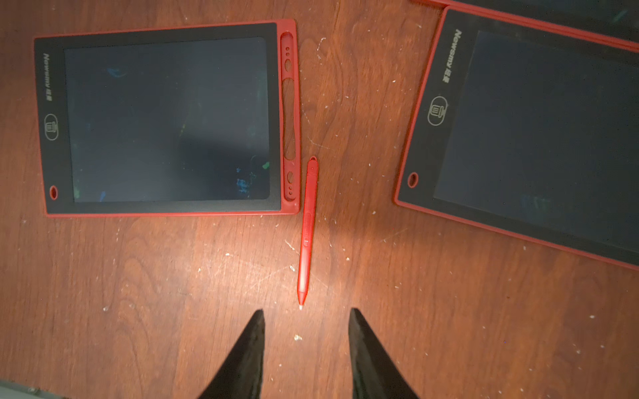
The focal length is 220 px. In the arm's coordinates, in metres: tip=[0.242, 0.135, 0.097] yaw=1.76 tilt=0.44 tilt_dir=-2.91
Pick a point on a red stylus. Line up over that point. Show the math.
Red stylus: at (314, 167)
Spot straight below the gripper: (315, 260)
Offset right in the image ≈ -0.002 m
Offset up in the image ≈ 0.071 m
Image right, in the arm's axes = (cos(yaw), sin(yaw)) = (cos(1.76), sin(1.76)) = (-0.188, 0.982)
Image up, in the arm's axes = (-sin(yaw), cos(yaw)) = (-0.982, -0.188)
Move = offset right · image right + offset up · image up = -0.002 · (-0.188, 0.982) + 0.071 · (-0.982, -0.188) = (-0.069, -0.015) m
Target = tip + move = (0.242, 0.135) + (-0.069, -0.015) = (0.173, 0.120) m
Distance to move = √((-0.069)² + (-0.015)²) = 0.071 m
Lined up before moving (within 0.02 m)? 0.071 ≥ 0.02, so no
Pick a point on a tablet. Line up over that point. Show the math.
Tablet: at (520, 162)
Spot straight below the gripper: (315, 260)
Offset right in the image ≈ 0.160 m
Offset up in the image ≈ 0.074 m
Image right, in the arm's axes = (cos(yaw), sin(yaw)) = (cos(1.76), sin(1.76)) = (-0.188, 0.982)
Image up, in the arm's axes = (-sin(yaw), cos(yaw)) = (-0.982, -0.188)
Move = offset right · image right + offset up · image up = 0.160 · (-0.188, 0.982) + 0.074 · (-0.982, -0.188) = (-0.103, 0.143) m
Target = tip + move = (0.242, 0.135) + (-0.103, 0.143) = (0.139, 0.278) m
Distance to move = √((-0.103)² + 0.143²) = 0.176 m
Lined up before moving (within 0.02 m)? 0.176 ≥ 0.02, so no
